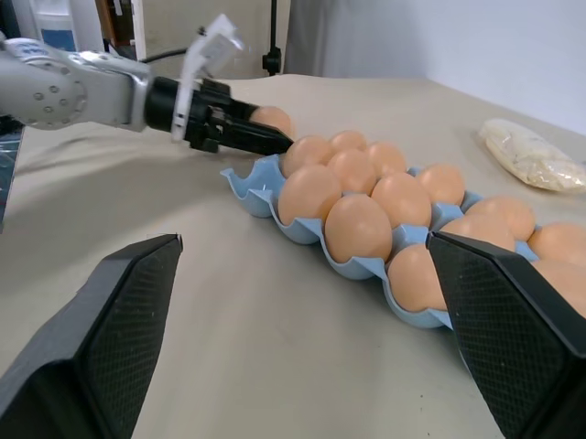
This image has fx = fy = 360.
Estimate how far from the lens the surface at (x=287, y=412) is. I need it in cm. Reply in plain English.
The surface at (x=287, y=412) appears at a camera distance of 16.2 cm.
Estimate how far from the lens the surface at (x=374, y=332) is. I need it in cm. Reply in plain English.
The surface at (x=374, y=332) appears at a camera distance of 20.7 cm.
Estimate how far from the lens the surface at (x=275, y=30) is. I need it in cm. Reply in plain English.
The surface at (x=275, y=30) appears at a camera distance of 113.4 cm.
